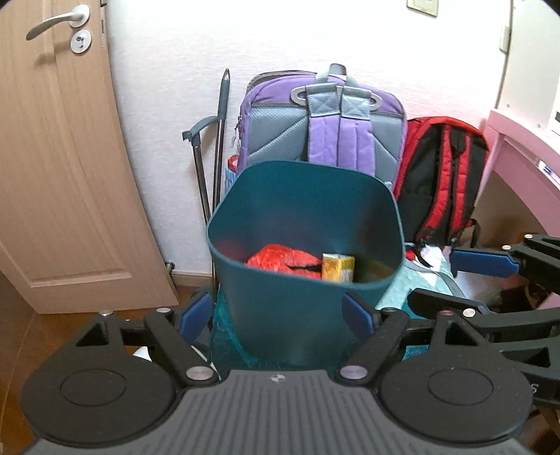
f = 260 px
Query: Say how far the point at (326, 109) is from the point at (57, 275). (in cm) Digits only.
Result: 99.5
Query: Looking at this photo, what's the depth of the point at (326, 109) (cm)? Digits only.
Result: 37.1
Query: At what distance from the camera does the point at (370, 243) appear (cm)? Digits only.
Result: 39.4
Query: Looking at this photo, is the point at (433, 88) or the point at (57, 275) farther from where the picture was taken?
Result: point at (57, 275)
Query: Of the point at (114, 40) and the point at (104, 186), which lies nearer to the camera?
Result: point at (114, 40)
